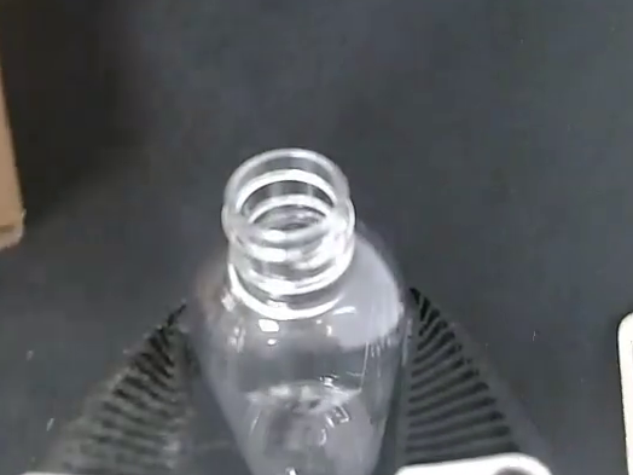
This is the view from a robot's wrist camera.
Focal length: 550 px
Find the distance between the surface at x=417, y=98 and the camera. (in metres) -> 0.17 m
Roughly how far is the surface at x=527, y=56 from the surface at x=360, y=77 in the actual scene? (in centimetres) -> 6 cm
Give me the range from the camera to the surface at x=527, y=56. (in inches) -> 7 in
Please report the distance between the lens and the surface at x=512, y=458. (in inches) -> 3 in
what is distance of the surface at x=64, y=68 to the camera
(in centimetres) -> 15 cm
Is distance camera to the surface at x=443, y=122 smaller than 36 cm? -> Yes
